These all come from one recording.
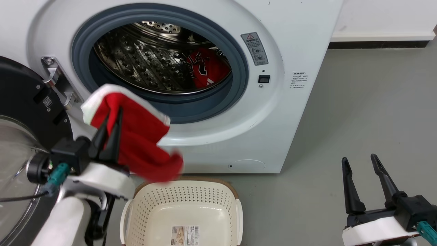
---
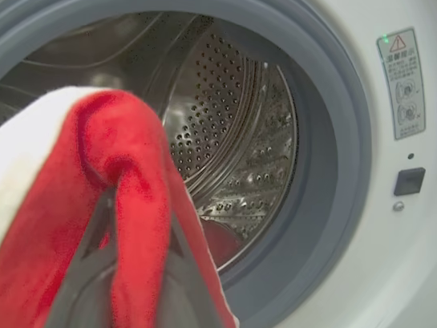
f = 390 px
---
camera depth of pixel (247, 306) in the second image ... 38 cm
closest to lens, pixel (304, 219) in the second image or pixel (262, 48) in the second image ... pixel (262, 48) in the second image
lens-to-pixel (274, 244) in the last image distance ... 40 cm
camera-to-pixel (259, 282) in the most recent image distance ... 39 cm
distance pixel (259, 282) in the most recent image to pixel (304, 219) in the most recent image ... 8 cm
